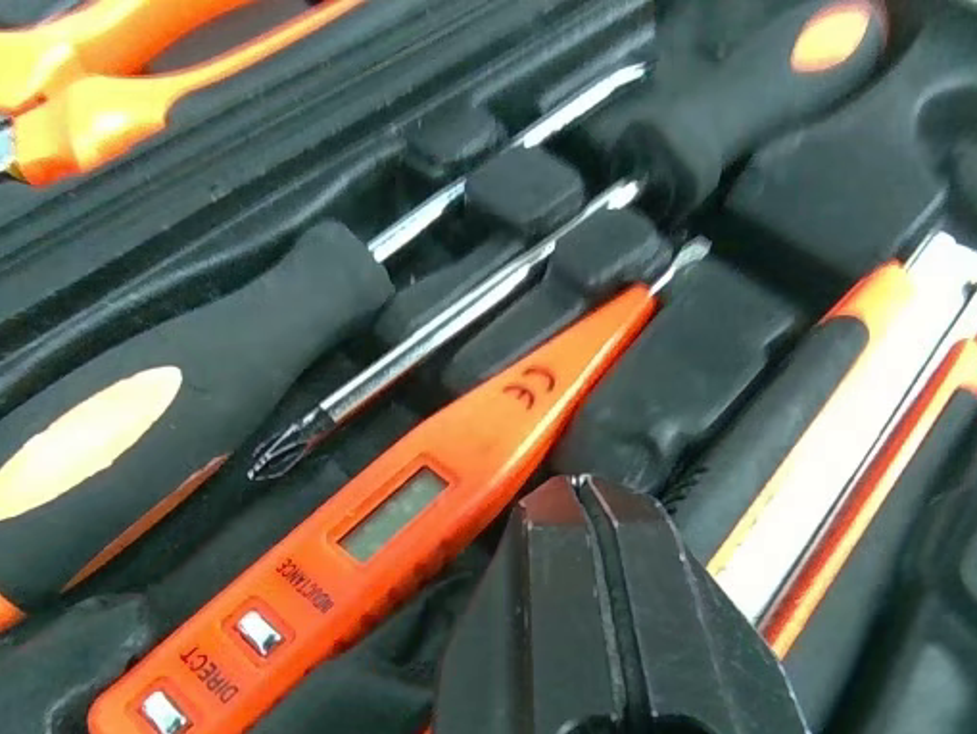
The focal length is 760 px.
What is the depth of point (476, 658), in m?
0.065
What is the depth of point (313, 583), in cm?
9.7
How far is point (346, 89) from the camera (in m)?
0.139
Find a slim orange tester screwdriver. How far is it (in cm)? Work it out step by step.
Position in the image: (382, 556)
Endpoints: (341, 486), (424, 579)
Span in pixels = √((424 − 341)² + (579 − 486)²) = 125 px
Real span ≈ 1.7 cm
Depth = focal length × real span / span in pixels = 760 × 1.7 / 125 = 10.3 cm
